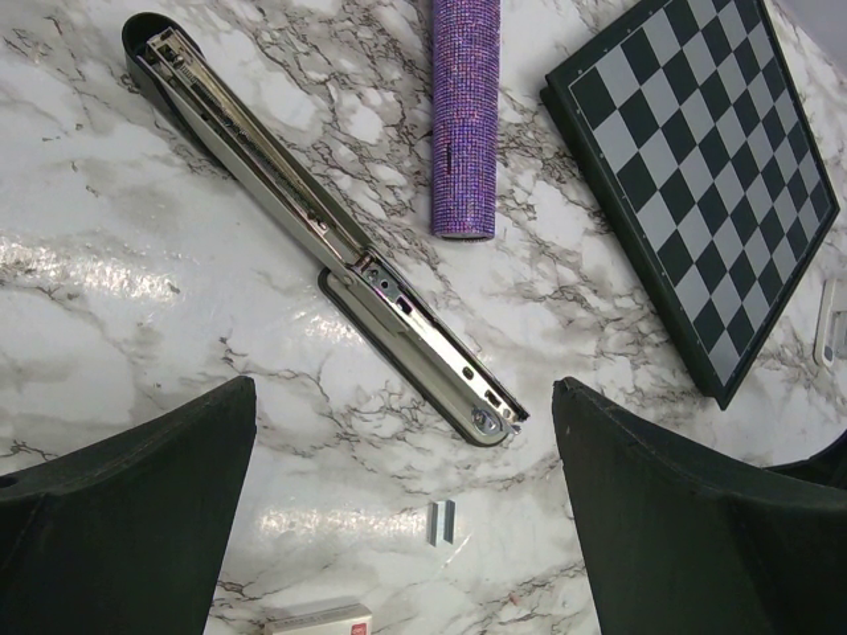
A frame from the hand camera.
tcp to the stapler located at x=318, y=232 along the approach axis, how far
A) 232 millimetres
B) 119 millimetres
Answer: B
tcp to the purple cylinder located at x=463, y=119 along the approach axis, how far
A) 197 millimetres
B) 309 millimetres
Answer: A
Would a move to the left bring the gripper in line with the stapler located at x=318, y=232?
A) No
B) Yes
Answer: B
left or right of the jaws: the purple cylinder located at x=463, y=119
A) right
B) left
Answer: A
